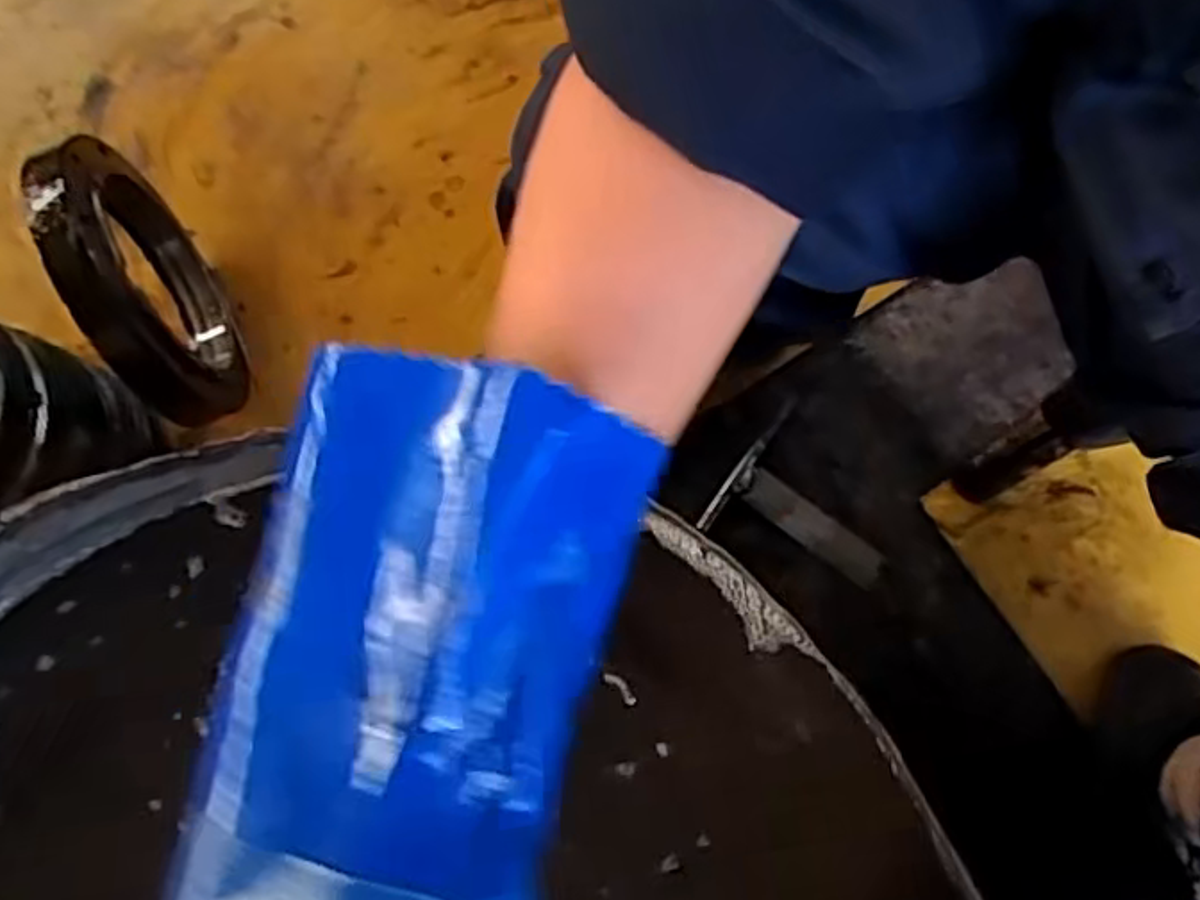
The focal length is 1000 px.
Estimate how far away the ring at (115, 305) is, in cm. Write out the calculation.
Opposite edges: (46, 149), (225, 419)
Actual size ≈ 24.5 cm
Size in the image = √((225 − 46)² + (419 − 149)²) = 324 px
Distance from the camera = focal length × actual size ÷ size in the image = 1000 × 24.5 ÷ 324 = 75.6 cm
